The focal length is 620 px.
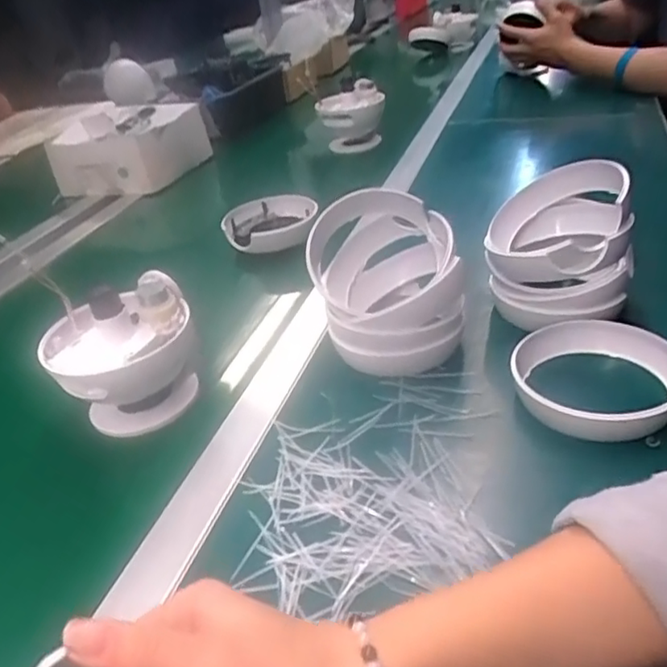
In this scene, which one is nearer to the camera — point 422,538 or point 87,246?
point 422,538

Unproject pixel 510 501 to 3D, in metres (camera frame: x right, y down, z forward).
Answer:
(0.110, 0.104, 0.382)

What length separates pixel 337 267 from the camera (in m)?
0.593

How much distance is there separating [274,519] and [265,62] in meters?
1.067

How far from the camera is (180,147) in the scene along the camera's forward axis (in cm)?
95.6

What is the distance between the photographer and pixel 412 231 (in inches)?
21.46

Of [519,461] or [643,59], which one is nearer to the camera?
[519,461]

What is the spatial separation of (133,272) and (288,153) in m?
0.549

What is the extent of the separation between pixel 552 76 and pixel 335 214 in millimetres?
928

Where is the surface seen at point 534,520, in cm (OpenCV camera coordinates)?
(12.0, 11.2, 36.8)

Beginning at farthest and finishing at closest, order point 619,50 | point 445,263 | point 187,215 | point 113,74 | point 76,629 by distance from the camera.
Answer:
point 113,74 > point 619,50 > point 187,215 > point 445,263 > point 76,629

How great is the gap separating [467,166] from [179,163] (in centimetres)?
44.7

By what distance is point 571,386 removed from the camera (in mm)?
496

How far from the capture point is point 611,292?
0.511 meters

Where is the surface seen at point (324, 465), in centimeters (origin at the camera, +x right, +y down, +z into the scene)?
(-0.6, 9.2, 43.0)

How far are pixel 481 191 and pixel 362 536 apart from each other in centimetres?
58.0

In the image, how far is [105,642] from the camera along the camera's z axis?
20.0cm

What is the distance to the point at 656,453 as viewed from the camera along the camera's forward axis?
0.409 meters

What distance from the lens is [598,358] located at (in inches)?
19.57

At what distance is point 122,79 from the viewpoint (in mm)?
1370

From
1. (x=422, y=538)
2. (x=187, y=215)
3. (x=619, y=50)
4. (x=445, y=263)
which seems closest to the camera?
(x=422, y=538)

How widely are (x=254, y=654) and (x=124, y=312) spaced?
0.335 metres

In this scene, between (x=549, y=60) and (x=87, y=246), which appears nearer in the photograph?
(x=87, y=246)
